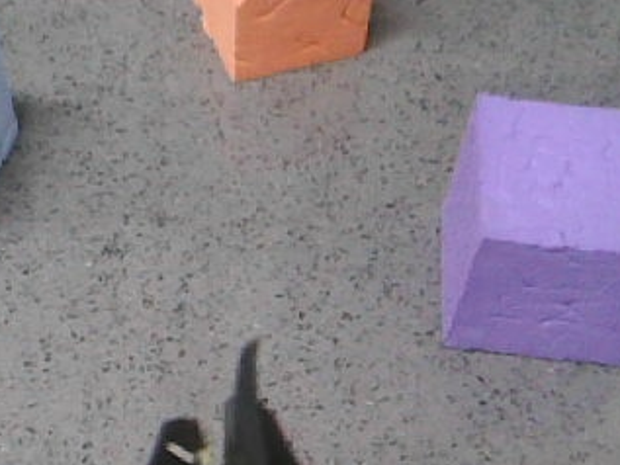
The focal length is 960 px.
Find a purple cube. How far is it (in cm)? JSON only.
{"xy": [568, 247], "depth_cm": 27.0}
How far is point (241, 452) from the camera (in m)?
0.101
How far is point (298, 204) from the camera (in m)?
0.358
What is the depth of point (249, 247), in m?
0.346
